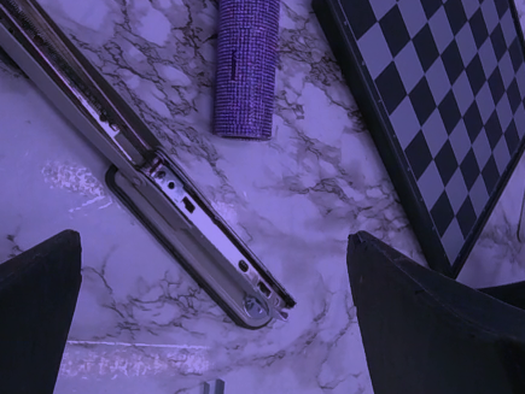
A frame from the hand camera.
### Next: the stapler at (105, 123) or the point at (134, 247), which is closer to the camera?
the stapler at (105, 123)

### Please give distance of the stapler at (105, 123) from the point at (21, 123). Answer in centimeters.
approximately 4.3 cm

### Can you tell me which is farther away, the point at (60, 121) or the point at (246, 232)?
the point at (246, 232)

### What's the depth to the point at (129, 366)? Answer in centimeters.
approximately 27.5 cm

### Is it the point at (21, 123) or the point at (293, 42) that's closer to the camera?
the point at (21, 123)

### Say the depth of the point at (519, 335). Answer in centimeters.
approximately 7.2 cm

